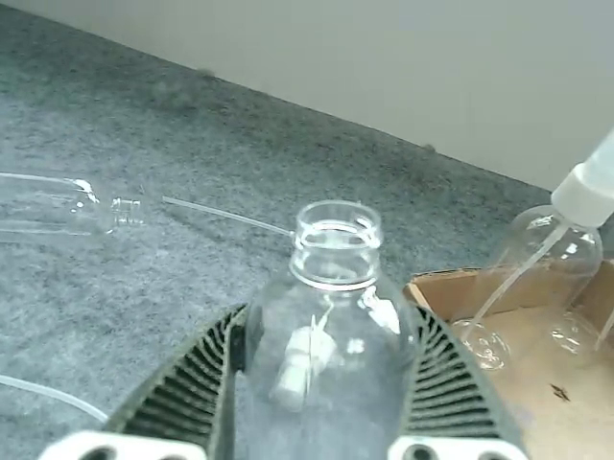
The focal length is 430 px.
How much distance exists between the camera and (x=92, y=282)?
9.23 inches

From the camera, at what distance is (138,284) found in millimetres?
240

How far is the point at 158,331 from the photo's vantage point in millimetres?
220

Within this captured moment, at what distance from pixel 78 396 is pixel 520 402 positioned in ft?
0.71

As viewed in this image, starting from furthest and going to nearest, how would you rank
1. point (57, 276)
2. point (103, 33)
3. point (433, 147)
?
point (103, 33), point (433, 147), point (57, 276)

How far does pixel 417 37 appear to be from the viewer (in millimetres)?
383

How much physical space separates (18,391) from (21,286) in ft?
0.20

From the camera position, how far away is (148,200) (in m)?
0.29

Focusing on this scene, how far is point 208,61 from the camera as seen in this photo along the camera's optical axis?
46.0 cm

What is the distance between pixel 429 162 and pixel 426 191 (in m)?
0.05

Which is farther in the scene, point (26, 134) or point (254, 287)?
point (26, 134)

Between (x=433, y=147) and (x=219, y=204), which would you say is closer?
(x=219, y=204)

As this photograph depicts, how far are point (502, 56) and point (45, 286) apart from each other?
37.6cm

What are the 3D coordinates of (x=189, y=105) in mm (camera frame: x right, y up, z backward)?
(-120, 117, -406)

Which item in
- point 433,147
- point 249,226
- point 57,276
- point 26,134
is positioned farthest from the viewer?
point 433,147

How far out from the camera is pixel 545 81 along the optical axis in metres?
0.37

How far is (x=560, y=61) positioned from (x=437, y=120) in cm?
10.9

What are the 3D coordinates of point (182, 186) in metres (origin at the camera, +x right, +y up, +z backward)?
(-0.098, 0.032, -0.314)

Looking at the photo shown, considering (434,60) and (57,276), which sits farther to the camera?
(434,60)

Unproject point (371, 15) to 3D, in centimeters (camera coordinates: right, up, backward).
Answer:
(4.7, 19.0, -38.4)

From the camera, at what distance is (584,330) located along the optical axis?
10.99 inches

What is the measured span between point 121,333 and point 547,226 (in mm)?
207

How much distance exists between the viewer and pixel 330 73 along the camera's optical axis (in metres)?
0.43
